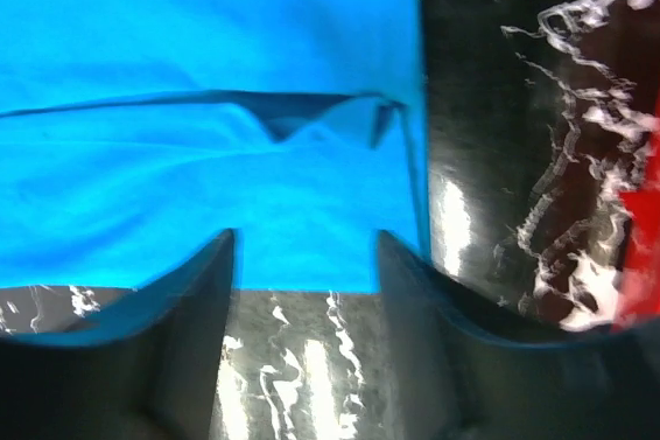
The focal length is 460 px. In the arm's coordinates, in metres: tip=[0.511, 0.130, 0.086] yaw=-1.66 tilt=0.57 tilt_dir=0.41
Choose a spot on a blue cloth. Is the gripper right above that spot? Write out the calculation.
Blue cloth: at (140, 56)
Spot straight below the gripper: (351, 167)
Offset right in the picture ≈ -0.105 m
Offset up in the picture ≈ 0.048 m
Picture right, in the arm's axes = (cos(yaw), sin(yaw)) = (cos(-1.66), sin(-1.66)) = (-0.089, -0.996)
Picture up, in the arm's axes = (-sin(yaw), cos(yaw)) = (0.996, -0.089)
Move = offset right * picture right + offset up * picture up = -0.105 * (-0.089, -0.996) + 0.048 * (0.996, -0.089) = (0.057, 0.100) m
New position = tip + move = (0.511, 0.130) + (0.057, 0.100) = (0.568, 0.230) m
Distance to move = sqrt(0.057^2 + 0.100^2) = 0.115 m
Lined up (within 0.02 m)? 0.115 >= 0.02, so no
